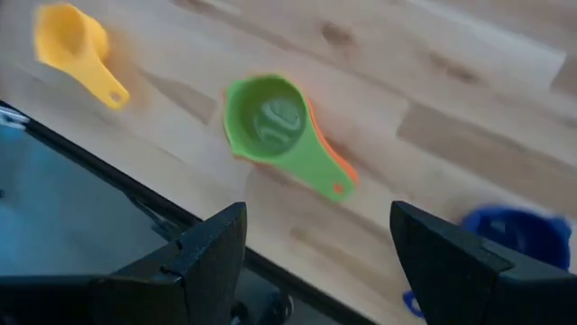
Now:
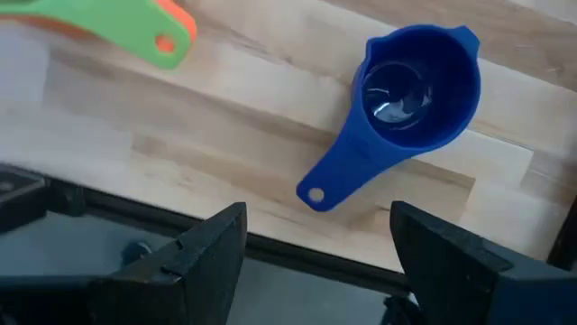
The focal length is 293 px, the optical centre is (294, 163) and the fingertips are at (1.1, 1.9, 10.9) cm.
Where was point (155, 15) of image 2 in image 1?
[337, 173]
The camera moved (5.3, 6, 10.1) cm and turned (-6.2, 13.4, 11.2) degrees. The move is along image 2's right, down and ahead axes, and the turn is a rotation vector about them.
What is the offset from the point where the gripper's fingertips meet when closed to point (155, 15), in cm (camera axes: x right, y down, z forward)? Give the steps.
Match in image 1: (337, 173)
Lens distortion: small
Without the rotation = (337, 173) rotated by (6.2, -13.4, -11.2) degrees = (267, 140)
Parallax in y = 140 - 15 = 125 px
Pixels from centre = 140 - 163 = -23 px
Depth = (focal length · move down - pixels from centre · move ahead) / parallax = (293 · 6 - (-23) · 10.1) / 125 = (1758 - (-232.3)) / 125 = 1990.3 / 125 = 15.9 cm
Right of the camera = (x - centre x) · depth / focal length = (155 - 294) · 15.9 / 293 = -7.5 cm
Down from the camera = (y - centre y) · depth / focal length = (15 - 163) · 15.9 / 293 = -8.0 cm
From the fingertips = (right, down, depth) - fingertips = (-7.5, -8.0, 15.9) - (1.1, 1.9, 10.9) = (-8.6, -9.9, 5.0) cm
Would the fingertips close on that exact spot? no
